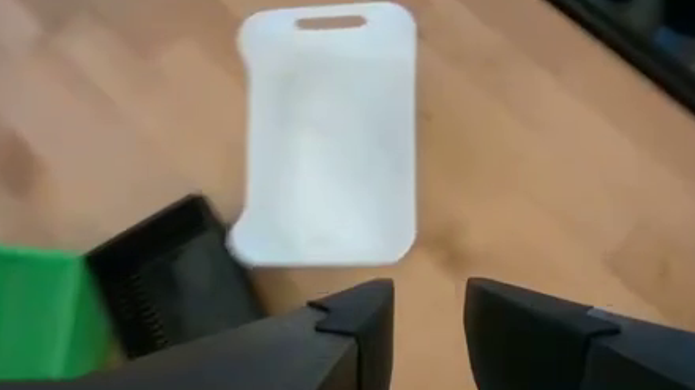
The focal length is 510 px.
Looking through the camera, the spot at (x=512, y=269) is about 411 millimeters away.
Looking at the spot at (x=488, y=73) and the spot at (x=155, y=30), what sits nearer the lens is the spot at (x=488, y=73).
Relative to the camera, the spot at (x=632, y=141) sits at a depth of 408 millimeters.
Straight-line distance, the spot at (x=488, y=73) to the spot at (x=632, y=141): 133 millimeters.
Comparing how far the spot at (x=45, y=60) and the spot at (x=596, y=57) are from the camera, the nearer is the spot at (x=596, y=57).
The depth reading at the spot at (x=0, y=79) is 561 millimeters.
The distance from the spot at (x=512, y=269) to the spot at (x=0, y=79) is 549 millimeters.
